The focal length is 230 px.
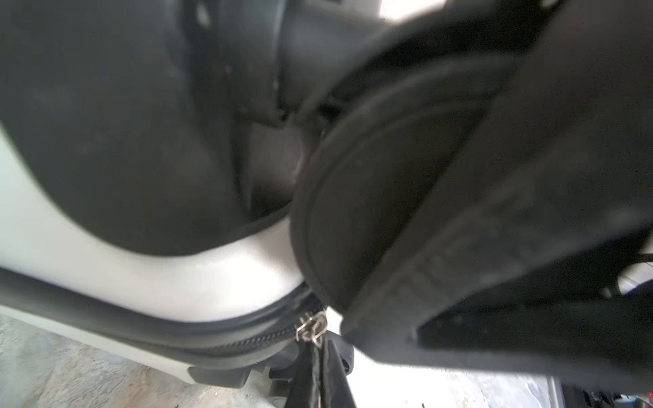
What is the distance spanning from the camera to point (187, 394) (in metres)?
0.163

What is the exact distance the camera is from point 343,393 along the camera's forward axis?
63 mm

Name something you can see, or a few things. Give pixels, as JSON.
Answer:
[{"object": "black corner wheel", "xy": [388, 197]}, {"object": "black zipper band", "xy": [177, 341]}]

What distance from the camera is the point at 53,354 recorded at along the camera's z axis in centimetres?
15.7

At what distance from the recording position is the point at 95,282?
0.213 ft

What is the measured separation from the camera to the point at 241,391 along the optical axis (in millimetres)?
171

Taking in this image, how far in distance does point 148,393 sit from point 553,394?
1.284 ft

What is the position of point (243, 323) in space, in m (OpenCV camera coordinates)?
(-0.024, 0.034, 0.077)

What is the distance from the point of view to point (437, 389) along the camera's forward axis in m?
0.215

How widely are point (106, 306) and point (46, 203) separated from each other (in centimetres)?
3.3

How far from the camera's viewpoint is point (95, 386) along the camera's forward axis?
6.02 inches

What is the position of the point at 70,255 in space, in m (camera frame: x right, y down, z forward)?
(-0.066, 0.010, 0.061)

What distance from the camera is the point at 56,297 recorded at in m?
0.066

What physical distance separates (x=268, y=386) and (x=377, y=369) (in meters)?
0.099
